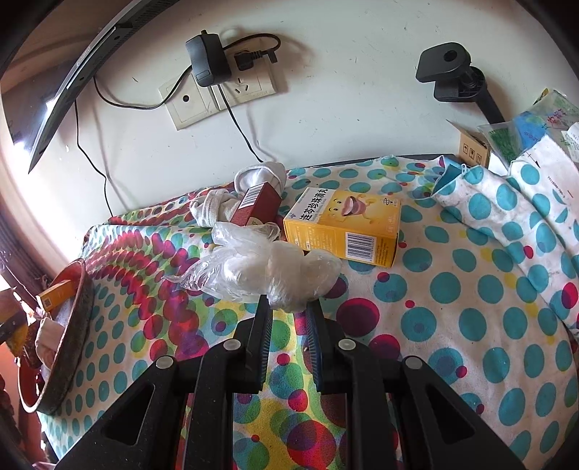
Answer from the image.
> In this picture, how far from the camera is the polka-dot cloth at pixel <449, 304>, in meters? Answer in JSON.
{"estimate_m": 0.12}
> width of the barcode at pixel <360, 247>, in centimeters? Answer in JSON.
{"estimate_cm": 2}
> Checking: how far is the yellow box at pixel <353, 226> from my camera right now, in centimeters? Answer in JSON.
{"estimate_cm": 15}
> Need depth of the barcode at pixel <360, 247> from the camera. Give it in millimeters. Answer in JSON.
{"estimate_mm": 152}
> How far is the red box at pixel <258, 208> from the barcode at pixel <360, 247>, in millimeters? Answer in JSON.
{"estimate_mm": 103}
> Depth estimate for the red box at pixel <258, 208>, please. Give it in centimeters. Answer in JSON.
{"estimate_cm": 21}
